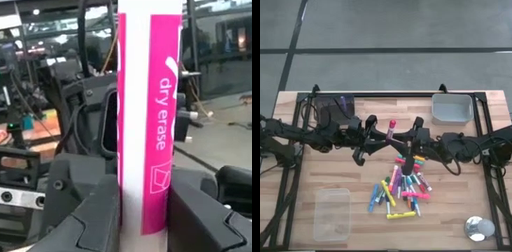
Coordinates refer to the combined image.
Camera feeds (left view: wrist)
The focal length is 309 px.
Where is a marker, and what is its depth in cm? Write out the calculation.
Location: (147, 112)
Edge pixels: (117, 123), (174, 124)
Apparent span = √((174 − 117)² + (124 − 123)²) = 57 px
True span ≈ 1.6 cm
Distance from the camera = focal length × true span ÷ apparent span = 309 × 1.6 ÷ 57 = 8.7 cm
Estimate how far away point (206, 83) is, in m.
5.17
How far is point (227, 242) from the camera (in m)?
0.06
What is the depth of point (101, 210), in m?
0.08
